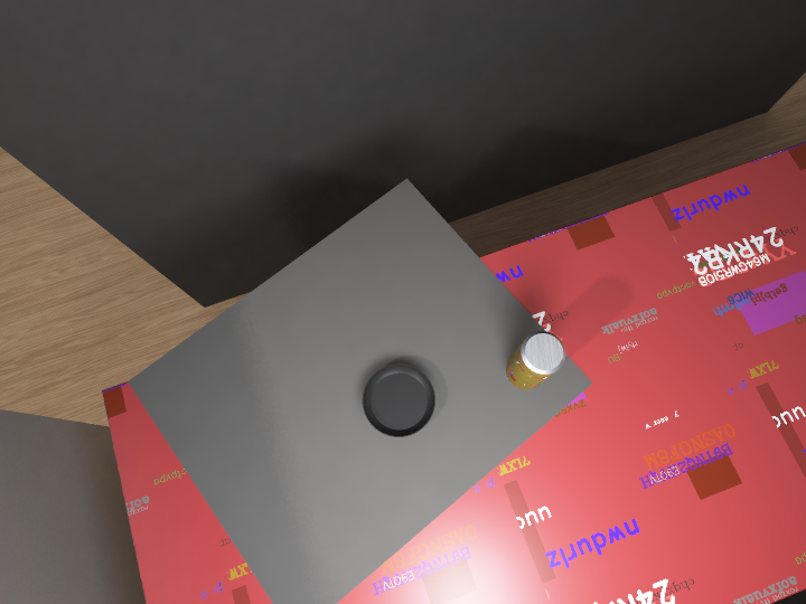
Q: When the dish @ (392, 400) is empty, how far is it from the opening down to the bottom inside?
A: Around 0.6 inches
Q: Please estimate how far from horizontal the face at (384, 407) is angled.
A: Around 0 degrees
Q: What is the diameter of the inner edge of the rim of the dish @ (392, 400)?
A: Around 3.8 inches
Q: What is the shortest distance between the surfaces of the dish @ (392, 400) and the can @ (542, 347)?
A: Around 4.1 inches
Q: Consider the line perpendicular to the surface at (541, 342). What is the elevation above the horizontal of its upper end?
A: Around 90 degrees
